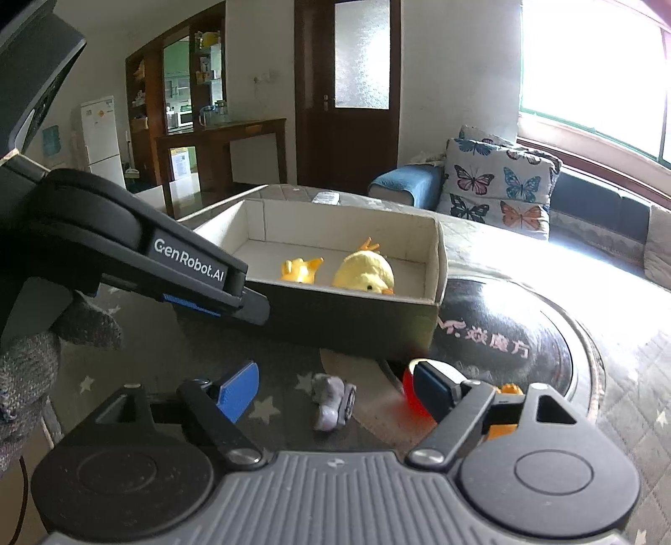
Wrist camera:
Seen from the camera, the point at (x=550, y=204) lies at a depth of 1.43 meters.
The estimated depth of the point at (x=126, y=138) from the camera is 3.33 meters.
The depth of the point at (x=565, y=411) is 0.07 meters.
From the lens, the point at (x=382, y=247) is about 0.41 meters away.
The distance from the camera to the point at (x=161, y=199) is 3.07 meters.
The distance from the camera to the point at (x=328, y=156) comes out to 2.40 meters.
